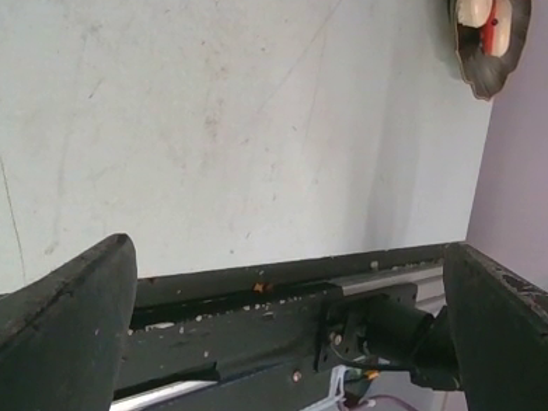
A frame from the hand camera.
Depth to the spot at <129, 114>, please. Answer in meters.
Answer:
0.365 meters
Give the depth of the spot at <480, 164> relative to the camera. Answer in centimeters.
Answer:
84.7 centimeters
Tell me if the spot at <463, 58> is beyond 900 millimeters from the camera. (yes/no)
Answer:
no
